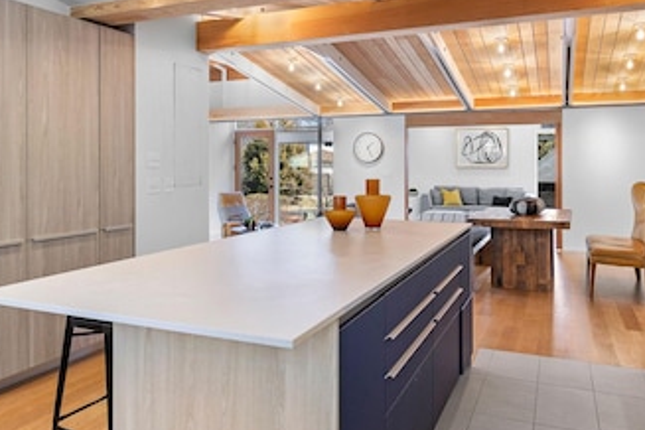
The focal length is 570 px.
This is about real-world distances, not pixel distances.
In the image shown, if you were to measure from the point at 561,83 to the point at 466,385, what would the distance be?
209 inches

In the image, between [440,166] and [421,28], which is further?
[440,166]

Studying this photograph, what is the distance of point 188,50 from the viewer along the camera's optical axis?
4526mm

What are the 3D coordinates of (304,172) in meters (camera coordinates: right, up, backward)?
(-0.37, 0.84, -10.71)

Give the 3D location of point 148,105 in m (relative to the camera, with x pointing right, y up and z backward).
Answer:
(-1.31, 0.82, -4.08)

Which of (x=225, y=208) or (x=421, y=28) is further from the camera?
(x=225, y=208)

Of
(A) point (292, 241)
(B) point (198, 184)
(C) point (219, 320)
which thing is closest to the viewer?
(C) point (219, 320)

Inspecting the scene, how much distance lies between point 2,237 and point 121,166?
3.29 feet

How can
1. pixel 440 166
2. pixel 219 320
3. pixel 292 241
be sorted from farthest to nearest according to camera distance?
1. pixel 440 166
2. pixel 292 241
3. pixel 219 320

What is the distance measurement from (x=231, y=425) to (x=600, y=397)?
248 centimetres

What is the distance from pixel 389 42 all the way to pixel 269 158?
5.25m

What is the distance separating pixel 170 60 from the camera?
14.1 ft

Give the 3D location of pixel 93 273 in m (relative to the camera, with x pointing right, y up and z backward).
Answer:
(-0.79, -0.19, -1.93)

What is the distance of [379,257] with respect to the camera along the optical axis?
89.3 inches

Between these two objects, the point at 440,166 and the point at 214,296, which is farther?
the point at 440,166

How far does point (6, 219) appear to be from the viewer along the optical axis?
3.00 m

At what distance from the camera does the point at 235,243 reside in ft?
8.87

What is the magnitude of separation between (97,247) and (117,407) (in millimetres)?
2212

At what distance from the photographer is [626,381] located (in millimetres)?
3497

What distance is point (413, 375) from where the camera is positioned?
2185mm

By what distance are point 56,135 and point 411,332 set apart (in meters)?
2.38

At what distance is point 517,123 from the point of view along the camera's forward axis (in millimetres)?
9025

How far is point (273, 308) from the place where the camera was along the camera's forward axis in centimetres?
147
